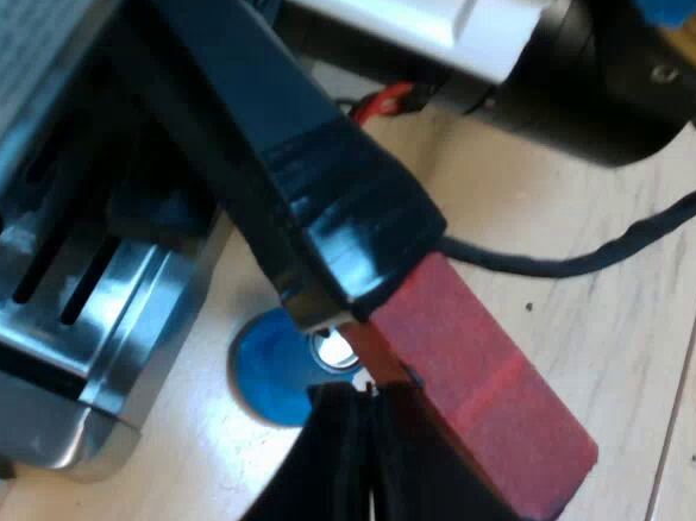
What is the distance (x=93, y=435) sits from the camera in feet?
0.753

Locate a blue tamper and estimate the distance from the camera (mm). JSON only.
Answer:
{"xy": [264, 375], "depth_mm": 283}

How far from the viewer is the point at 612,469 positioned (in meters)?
0.347

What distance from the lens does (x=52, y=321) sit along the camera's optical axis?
0.228 meters

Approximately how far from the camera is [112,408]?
232 mm

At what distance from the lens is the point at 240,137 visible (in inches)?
4.79

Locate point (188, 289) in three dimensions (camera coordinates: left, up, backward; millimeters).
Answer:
(56, -10, -255)

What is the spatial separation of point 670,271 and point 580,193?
6.5 centimetres

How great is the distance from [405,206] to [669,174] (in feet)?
1.078

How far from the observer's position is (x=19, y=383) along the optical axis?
0.725 ft

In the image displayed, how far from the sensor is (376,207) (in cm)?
12.4

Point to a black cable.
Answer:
(581,264)

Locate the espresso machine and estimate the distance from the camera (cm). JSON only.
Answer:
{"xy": [67, 268], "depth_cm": 23.4}

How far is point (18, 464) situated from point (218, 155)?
15.4 centimetres

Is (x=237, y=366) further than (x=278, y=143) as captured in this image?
Yes

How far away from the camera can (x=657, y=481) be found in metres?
0.354

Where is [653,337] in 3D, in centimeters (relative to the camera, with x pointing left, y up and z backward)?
(-15.8, -4.0, -37.5)

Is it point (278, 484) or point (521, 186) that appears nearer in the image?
point (278, 484)

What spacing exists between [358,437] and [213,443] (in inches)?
8.19

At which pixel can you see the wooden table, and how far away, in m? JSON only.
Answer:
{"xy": [626, 364], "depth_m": 0.365}

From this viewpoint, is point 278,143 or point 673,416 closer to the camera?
point 278,143
